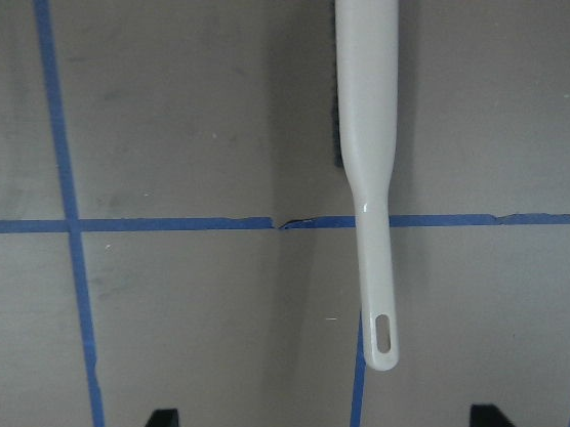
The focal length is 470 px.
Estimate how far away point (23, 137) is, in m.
0.34
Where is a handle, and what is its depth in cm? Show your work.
Position in the image: (379, 337)
Endpoints: (371, 201), (382, 370)
Span in the image = sqrt((382 - 371)**2 + (370 - 201)**2) = 169 px
Physical span ~ 12.0 cm
Depth = focal length * physical span / span in the image = 470 * 12.0 / 169 = 33.4 cm
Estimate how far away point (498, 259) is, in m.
0.42
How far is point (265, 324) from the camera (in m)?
0.41
